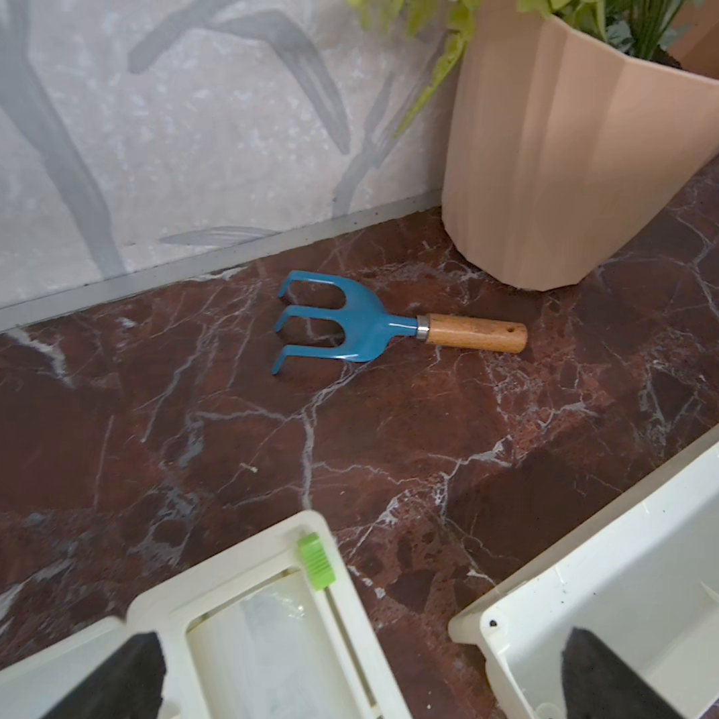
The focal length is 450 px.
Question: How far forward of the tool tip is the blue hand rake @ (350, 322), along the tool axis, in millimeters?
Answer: In the gripper's forward direction, the gap from the tips to the blue hand rake @ (350, 322) measures 262 mm.

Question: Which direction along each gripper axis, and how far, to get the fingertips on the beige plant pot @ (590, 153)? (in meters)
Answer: In the tool frame, the offset from the fingertips to the beige plant pot @ (590, 153) is 0.14 m to the right, 0.09 m up and 0.24 m forward.

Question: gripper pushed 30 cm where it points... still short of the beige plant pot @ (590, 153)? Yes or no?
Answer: No.

